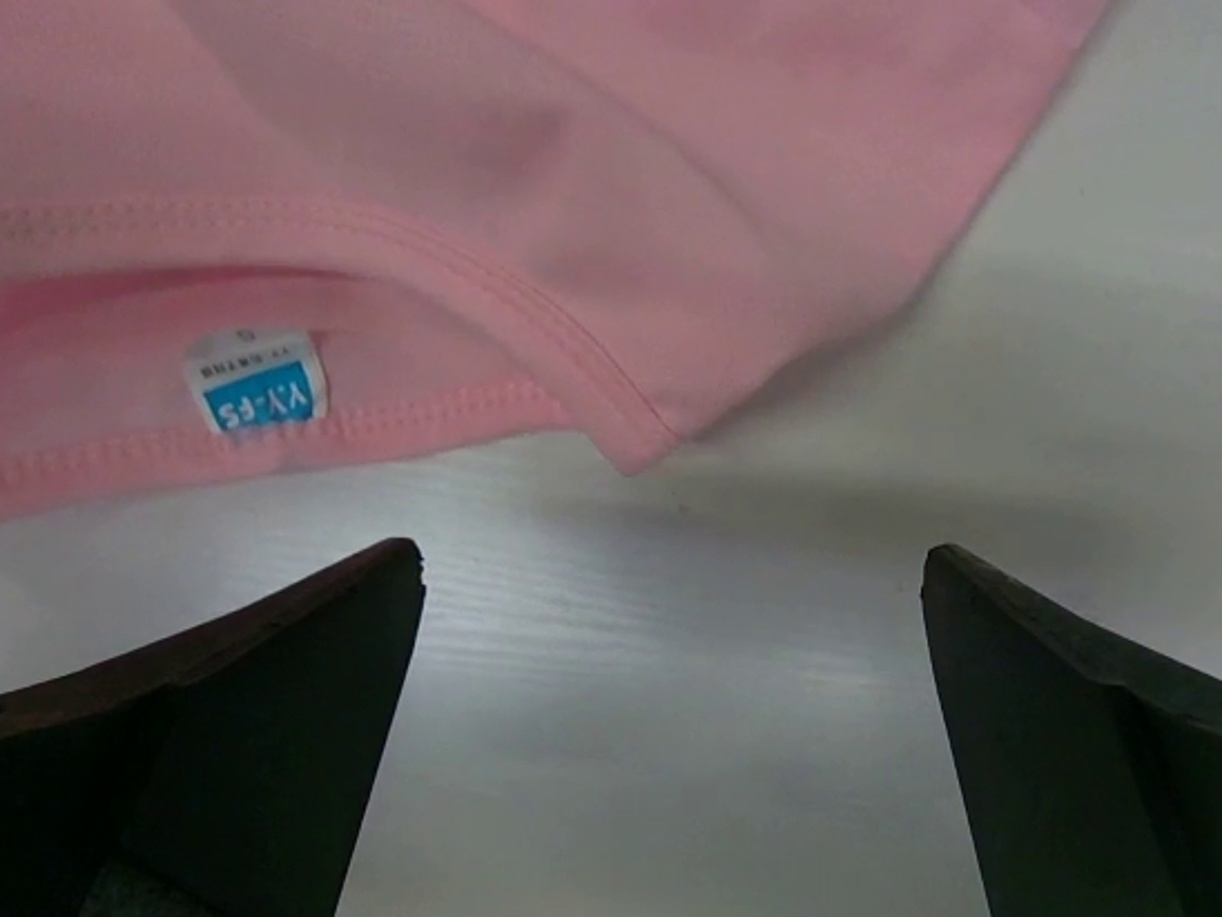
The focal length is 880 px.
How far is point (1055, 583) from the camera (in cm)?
20.3
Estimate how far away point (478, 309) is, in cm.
19.0
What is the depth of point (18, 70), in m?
0.186
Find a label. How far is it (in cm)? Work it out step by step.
Location: (259, 387)
Edges: (193, 390), (320, 366)
Span in the image = √((320 - 193)² + (390 - 366)²) = 129 px
Actual span ≈ 3.1 cm
Distance = focal length · actual span / span in the image = 880 · 3.1 / 129 = 21.1 cm
